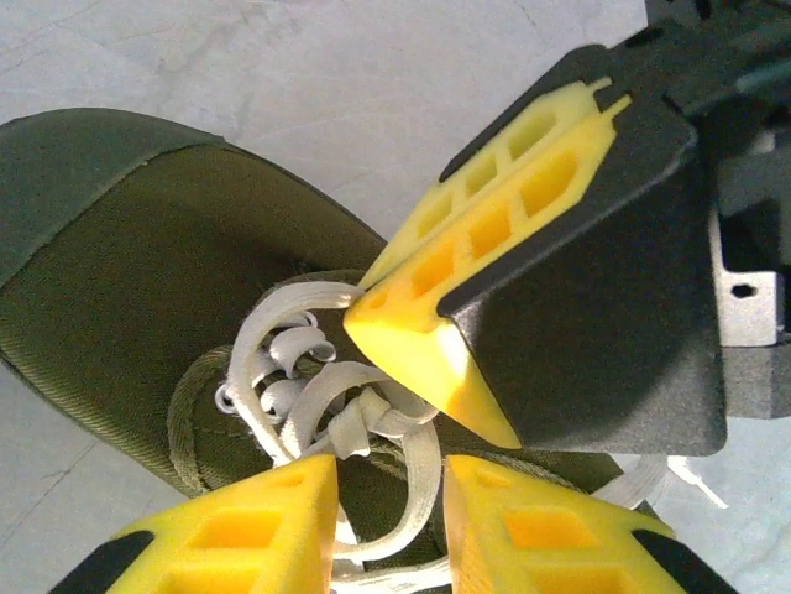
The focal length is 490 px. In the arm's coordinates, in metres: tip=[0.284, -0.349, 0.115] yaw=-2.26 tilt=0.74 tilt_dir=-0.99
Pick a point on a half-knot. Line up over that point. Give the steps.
Half-knot: at (371, 415)
Spot straight below the gripper: (350, 464)
Error right in the picture ≈ -0.002 m
Error up in the picture ≈ 0.013 m
Picture right, in the arm's axes = (cos(yaw), sin(yaw)) = (cos(-2.26), sin(-2.26)) = (-0.636, -0.772)
Picture up, in the arm's axes = (-sin(yaw), cos(yaw)) = (0.772, -0.636)
Move = error right * picture right + error up * picture up = -0.002 * (-0.636, -0.772) + 0.013 * (0.772, -0.636) = (0.011, -0.007) m
Goal = tip + move = (0.284, -0.349) + (0.011, -0.007) = (0.295, -0.356) m
Length of the move = sqrt(0.011^2 + (-0.007)^2) = 0.013 m
Lined up before moving (within 0.02 m)? 0.013 < 0.02, so yes
